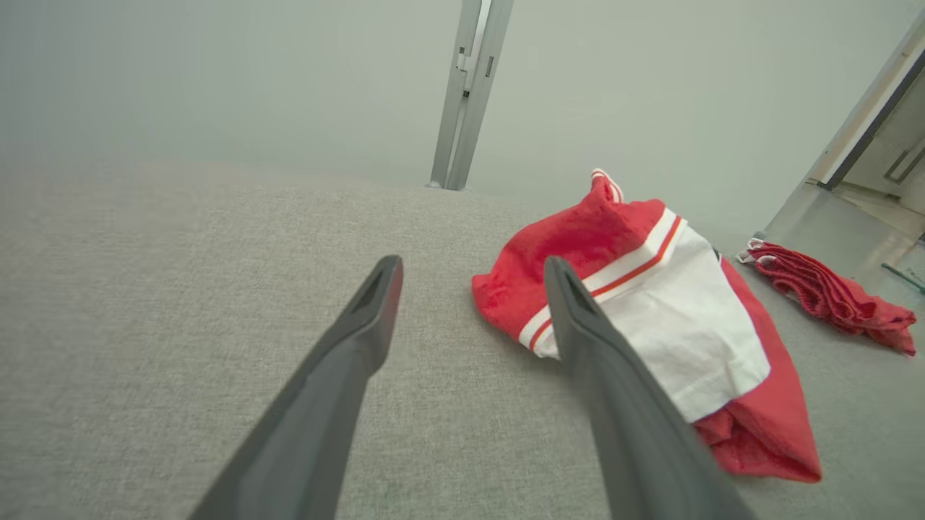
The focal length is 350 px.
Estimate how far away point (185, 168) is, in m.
0.344
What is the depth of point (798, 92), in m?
0.782
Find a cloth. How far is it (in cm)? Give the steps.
Pixel: (833, 298)
Edges: (819, 318), (841, 276)
Apparent size = √((841 − 819)² + (318 − 276)²) = 47 px
Physical size ≈ 4.9 cm
Depth = focal length × physical size / apparent size = 350 × 4.9 / 47 = 36.5 cm
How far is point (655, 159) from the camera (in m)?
0.819
